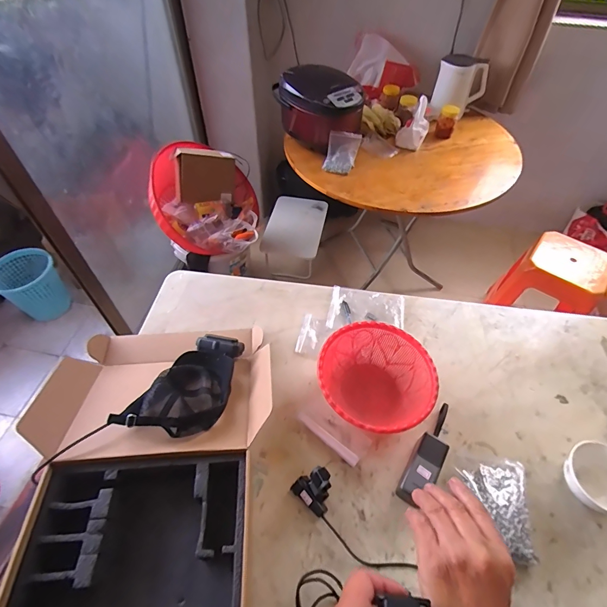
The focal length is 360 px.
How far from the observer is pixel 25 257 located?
5.189 ft

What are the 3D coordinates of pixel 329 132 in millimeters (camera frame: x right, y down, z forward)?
(94, -620, 1308)

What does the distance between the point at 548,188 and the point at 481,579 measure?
2065mm

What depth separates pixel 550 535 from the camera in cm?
67.7

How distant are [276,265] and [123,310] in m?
0.776

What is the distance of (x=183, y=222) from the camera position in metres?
1.548

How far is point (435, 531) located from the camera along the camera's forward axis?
32.9 cm

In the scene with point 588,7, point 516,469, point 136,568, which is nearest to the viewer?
point 136,568

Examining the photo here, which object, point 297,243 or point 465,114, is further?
point 297,243

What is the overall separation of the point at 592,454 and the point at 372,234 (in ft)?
4.857

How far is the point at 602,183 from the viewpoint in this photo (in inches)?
72.65

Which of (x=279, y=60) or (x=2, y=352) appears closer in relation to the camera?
(x=2, y=352)

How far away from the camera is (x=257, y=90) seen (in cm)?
172.6

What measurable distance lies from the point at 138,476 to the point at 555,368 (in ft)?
3.193

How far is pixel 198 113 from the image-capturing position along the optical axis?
1725 mm

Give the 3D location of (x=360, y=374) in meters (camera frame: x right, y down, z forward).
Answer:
(0.138, 0.172, 0.868)

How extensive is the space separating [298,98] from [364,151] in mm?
311

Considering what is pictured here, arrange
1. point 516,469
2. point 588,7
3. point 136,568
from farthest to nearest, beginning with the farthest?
point 588,7 > point 516,469 > point 136,568

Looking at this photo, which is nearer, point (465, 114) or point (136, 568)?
point (136, 568)

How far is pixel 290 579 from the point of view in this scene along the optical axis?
0.607 m

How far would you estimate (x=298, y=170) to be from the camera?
4.569 feet

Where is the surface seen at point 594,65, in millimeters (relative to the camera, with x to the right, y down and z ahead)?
(1254, -1024, 1554)

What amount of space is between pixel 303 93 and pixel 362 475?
4.038 feet
